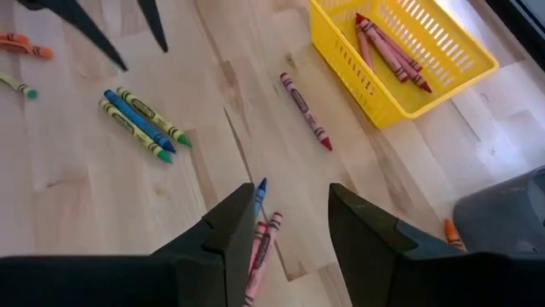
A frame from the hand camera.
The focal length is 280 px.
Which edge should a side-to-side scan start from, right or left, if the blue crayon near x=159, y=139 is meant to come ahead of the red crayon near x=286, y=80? Left
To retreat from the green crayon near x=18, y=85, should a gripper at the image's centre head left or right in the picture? Right
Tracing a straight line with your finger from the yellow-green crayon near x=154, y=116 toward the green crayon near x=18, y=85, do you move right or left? Left
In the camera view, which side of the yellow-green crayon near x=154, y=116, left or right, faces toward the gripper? Right
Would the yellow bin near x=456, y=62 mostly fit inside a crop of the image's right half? Yes
